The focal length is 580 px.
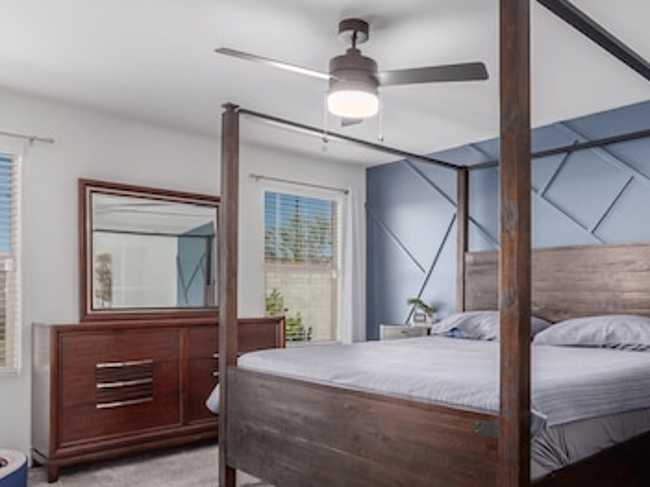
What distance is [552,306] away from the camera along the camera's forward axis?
4.05m

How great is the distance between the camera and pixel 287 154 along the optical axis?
5489 mm

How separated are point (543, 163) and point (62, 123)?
344 cm

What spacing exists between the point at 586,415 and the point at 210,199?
3.62m

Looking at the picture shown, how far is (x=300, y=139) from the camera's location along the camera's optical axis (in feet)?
16.5

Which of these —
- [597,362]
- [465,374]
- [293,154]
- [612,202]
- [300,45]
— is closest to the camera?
[465,374]

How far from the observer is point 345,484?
2349mm

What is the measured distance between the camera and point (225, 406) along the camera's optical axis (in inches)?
127

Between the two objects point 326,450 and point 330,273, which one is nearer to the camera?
point 326,450

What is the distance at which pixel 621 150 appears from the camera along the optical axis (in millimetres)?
3830

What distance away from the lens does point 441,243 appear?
5.16 metres

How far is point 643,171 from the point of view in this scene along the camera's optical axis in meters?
3.70

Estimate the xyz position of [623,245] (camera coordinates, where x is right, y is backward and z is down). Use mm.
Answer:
(2009, -3702, 7)

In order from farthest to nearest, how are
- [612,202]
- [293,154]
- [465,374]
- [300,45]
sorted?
[293,154]
[612,202]
[300,45]
[465,374]

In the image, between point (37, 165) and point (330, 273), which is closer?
point (37, 165)

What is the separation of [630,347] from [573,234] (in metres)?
1.15

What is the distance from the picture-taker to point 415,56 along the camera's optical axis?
3229 millimetres

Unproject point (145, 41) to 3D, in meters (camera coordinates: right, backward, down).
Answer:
(-0.89, -3.25, -1.02)

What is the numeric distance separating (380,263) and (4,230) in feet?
10.2

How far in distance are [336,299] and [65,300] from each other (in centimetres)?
237

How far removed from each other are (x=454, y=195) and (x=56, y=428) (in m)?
3.47

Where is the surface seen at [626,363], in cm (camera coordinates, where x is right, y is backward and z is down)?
(143, -256, 57)

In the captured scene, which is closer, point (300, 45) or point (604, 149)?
point (300, 45)
